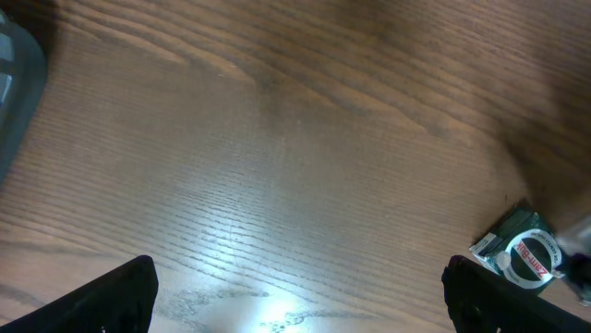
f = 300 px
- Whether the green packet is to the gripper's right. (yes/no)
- yes
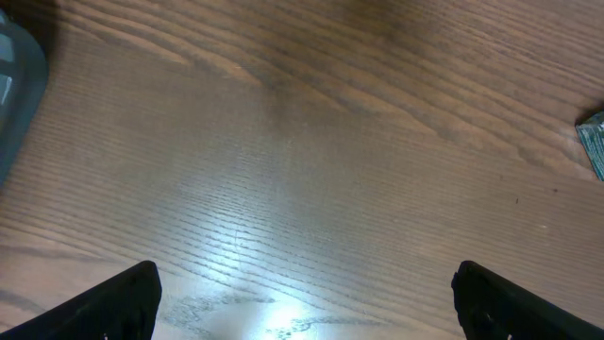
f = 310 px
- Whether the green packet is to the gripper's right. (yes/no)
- yes
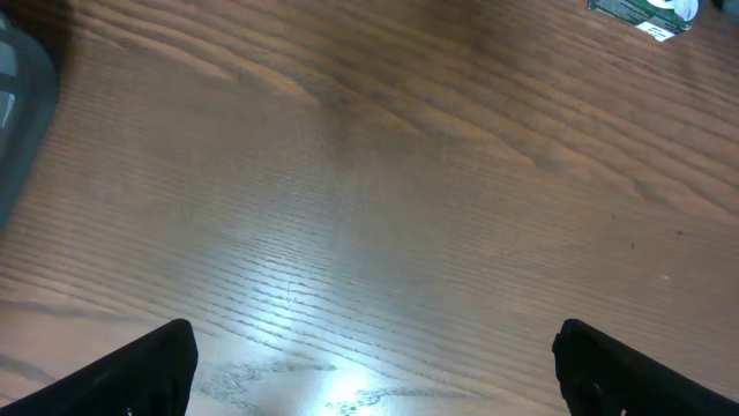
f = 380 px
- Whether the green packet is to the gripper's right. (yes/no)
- yes
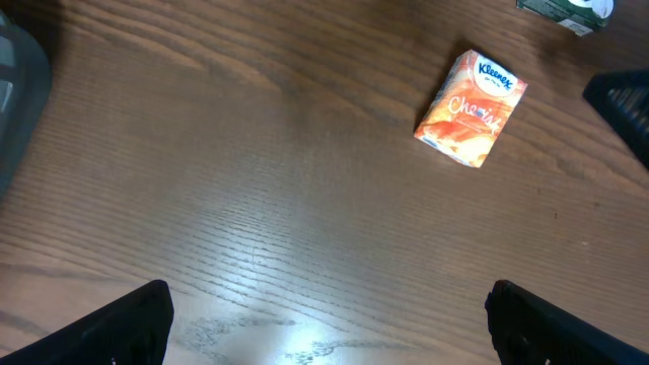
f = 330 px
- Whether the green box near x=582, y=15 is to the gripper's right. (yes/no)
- yes
